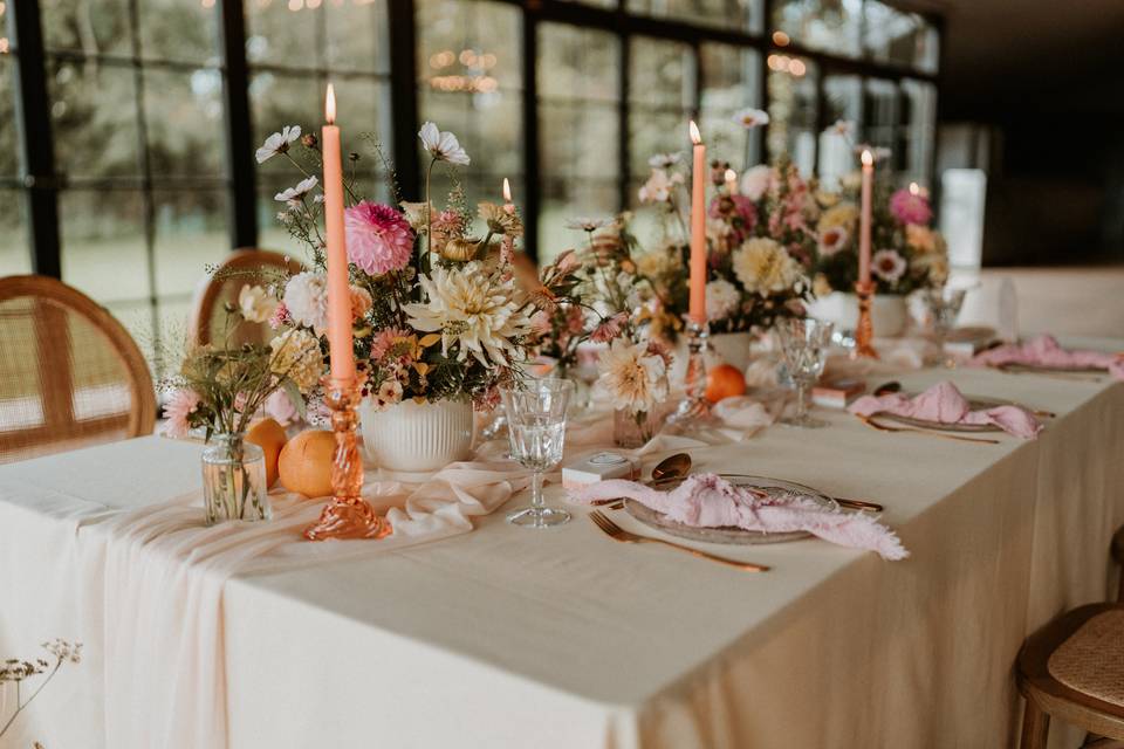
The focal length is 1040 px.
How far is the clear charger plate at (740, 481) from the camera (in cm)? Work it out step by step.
Endpoints: (625, 504), (837, 505)
Physical size ≈ 22.2 cm
Size in pixels = sqrt((837 - 625)^2 + (505 - 504)^2) = 212 px
Distance from the camera = focal length * physical size / size in pixels = 1040 * 22.2 / 212 = 108.9 cm
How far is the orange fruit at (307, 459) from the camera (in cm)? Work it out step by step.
Endpoints: (307, 429), (307, 498)
Physical size ≈ 8.0 cm
Size in pixels = 498 - 429 = 69 px
Distance from the camera = focal length * physical size / size in pixels = 1040 * 8.0 / 69 = 120.6 cm
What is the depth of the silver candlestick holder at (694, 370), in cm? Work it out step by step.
Endpoints: (704, 324), (682, 431)
Physical size ≈ 17.3 cm
Size in pixels = sqrt((704 - 682)^2 + (431 - 324)^2) = 109 px
Distance from the camera = focal length * physical size / size in pixels = 1040 * 17.3 / 109 = 165.1 cm
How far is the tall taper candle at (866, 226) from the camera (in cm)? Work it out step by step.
Endpoints: (867, 147), (864, 288)
Physical size ≈ 30.7 cm
Size in pixels = sqrt((867 - 864)^2 + (288 - 147)^2) = 141 px
Distance from the camera = focal length * physical size / size in pixels = 1040 * 30.7 / 141 = 226.4 cm
